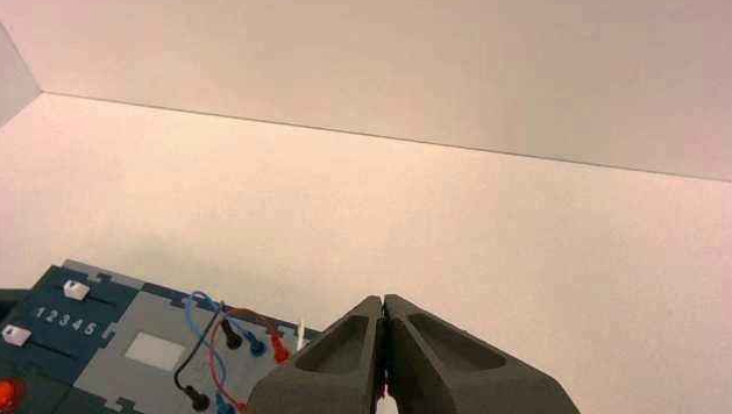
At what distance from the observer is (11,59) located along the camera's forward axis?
2.625 ft

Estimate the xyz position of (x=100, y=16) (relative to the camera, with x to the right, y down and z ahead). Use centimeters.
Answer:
(-37.9, -27.2, 70.4)

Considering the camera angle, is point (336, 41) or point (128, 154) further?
point (128, 154)

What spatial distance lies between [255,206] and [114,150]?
0.884ft

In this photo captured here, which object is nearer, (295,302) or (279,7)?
(295,302)

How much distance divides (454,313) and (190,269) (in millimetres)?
308

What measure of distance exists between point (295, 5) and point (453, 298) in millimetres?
392

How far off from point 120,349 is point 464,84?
0.47 meters

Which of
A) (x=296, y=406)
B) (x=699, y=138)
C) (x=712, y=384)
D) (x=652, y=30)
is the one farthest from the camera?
(x=699, y=138)

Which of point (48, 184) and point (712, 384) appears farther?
point (48, 184)

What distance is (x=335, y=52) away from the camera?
633 mm

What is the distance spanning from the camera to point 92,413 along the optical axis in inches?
15.12

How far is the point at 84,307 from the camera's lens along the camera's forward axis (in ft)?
1.49

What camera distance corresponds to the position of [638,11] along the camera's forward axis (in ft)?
1.63

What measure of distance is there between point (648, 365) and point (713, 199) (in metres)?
0.25

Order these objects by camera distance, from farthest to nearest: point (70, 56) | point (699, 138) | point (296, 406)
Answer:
point (70, 56) → point (699, 138) → point (296, 406)

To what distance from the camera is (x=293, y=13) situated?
0.61 m

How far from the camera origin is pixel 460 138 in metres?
0.67

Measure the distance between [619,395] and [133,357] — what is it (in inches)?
17.02

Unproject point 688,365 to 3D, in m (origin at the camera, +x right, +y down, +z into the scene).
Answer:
(0.299, 0.148, 0.457)

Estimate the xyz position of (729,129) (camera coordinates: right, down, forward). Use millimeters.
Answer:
(402, -86, 555)

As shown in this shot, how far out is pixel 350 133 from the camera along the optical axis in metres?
0.72

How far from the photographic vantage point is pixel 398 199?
2.062 feet
